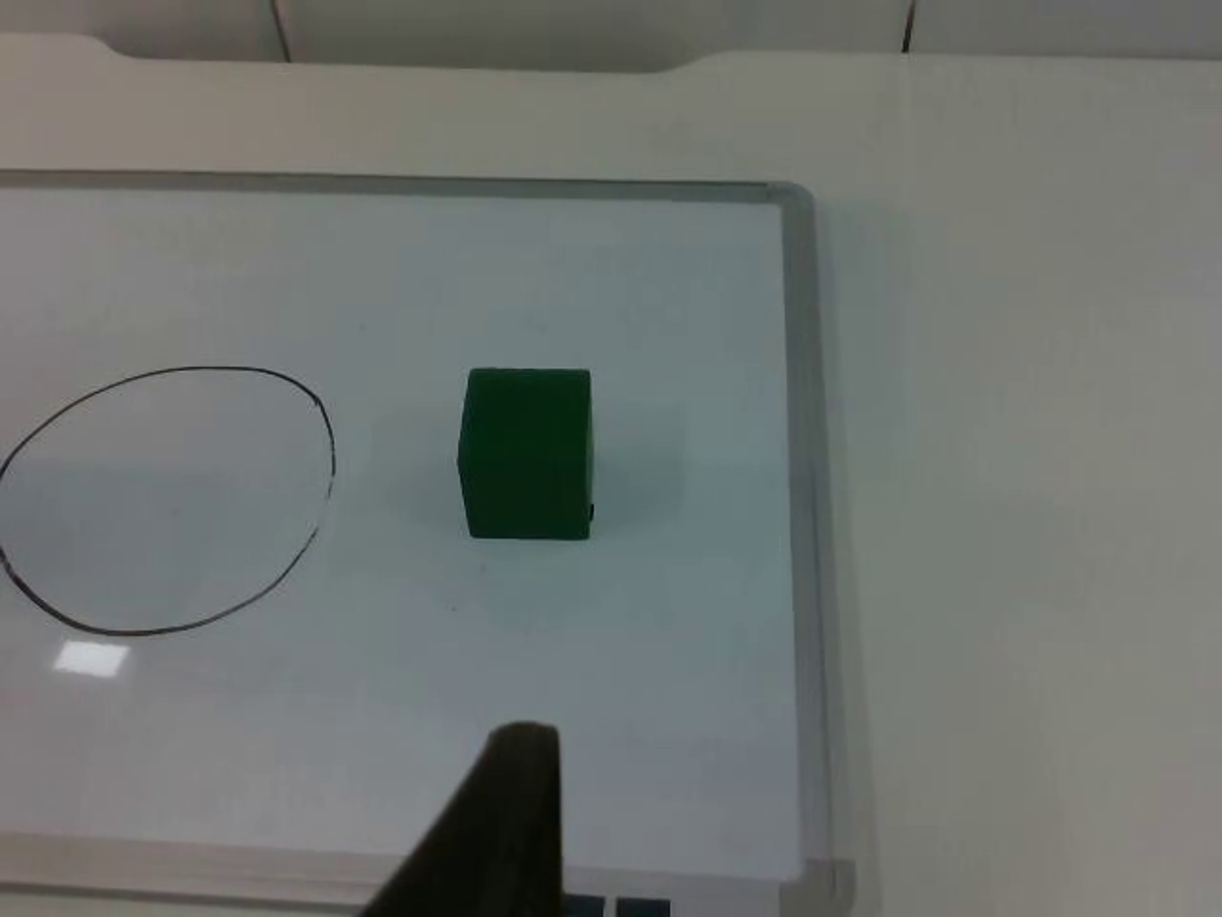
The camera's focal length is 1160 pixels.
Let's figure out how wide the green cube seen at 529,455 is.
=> 5.0 centimeters
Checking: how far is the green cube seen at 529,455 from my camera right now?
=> 42.8 centimeters
